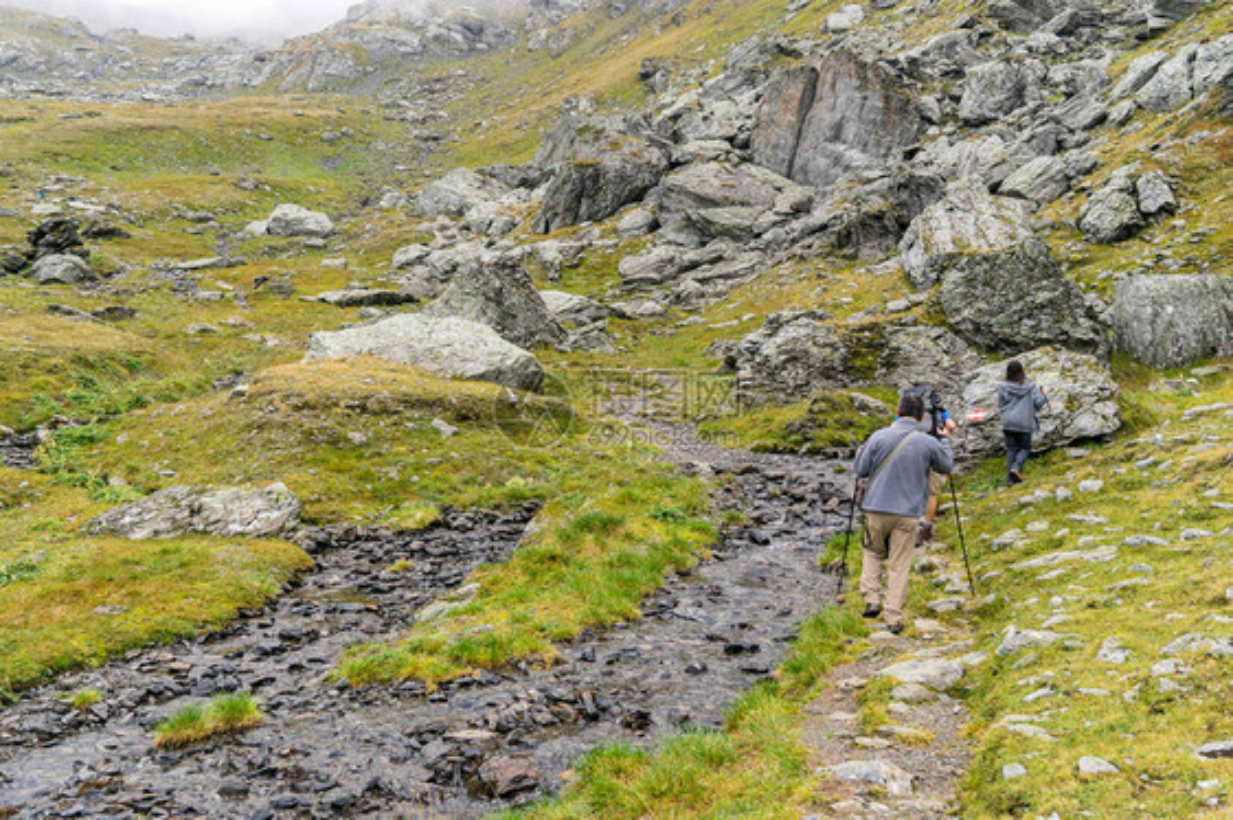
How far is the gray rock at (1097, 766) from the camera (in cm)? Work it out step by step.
Edge pixels: (1077, 766), (1116, 767)
Physical size ≈ 38.2 cm
Apparent size = √((1116 − 1077)² + (767 − 766)²) = 39 px
Focal length ≈ 680 px
Distance from the camera = focal length × physical size / apparent size = 680 × 38.2 / 39 = 666.1 cm
